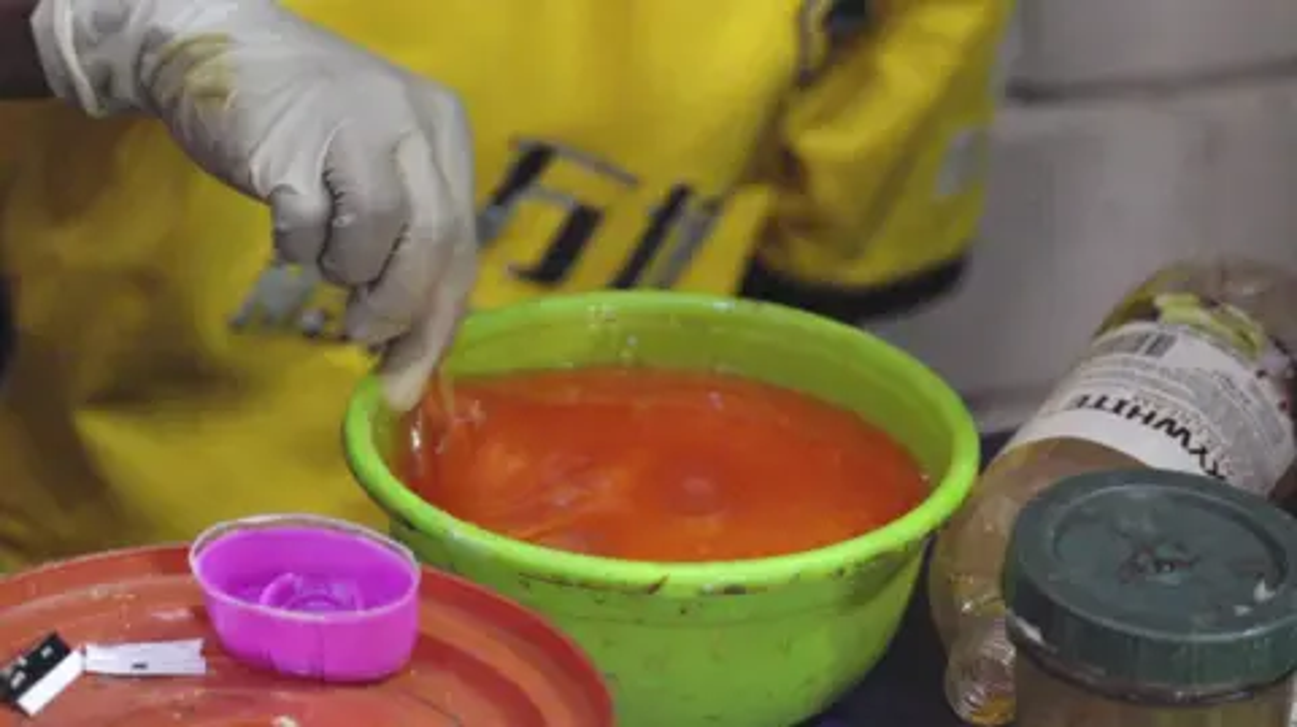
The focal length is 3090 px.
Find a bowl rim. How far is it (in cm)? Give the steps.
Pixel: (679, 574)
Edge pixels: (349, 466), (976, 466)
Apparent size = 976 - 349 = 627 px
Actual size: about 23.9 cm
Depth = focal length * actual size / apparent size = 3090 * 23.9 / 627 = 117.8 cm
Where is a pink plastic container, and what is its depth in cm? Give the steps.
Pixel: (309, 595)
Edge pixels: (190, 563), (417, 625)
Apparent size = sqrt((417 - 190)^2 + (625 - 563)^2) = 235 px
Actual size: about 8.7 cm
Depth = focal length * actual size / apparent size = 3090 * 8.7 / 235 = 114.4 cm
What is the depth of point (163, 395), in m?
1.461
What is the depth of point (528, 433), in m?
1.302
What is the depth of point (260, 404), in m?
1.456
